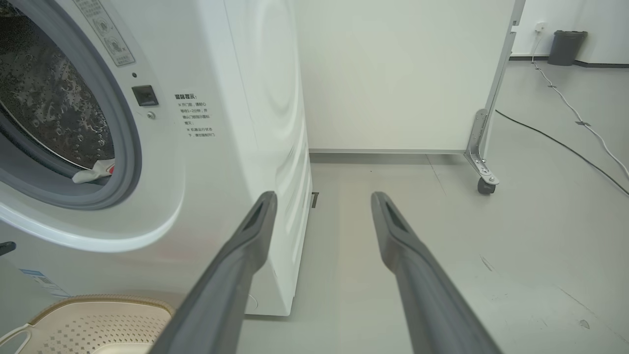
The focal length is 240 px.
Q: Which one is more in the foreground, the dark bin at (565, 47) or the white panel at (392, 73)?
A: white panel
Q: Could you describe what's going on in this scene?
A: A white front-loading washing machine stands on the left with its drum open to view and a small whitish item at the drum's edge. A beige basket sits on the floor in front of it, and a white panel on a wheeled metal frame stands to the right. Farther back on the pale grey floor there are a dark bin and a couple of cables.
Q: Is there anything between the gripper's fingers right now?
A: No, they're empty
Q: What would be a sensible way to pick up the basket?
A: Grip it by the rim or handle
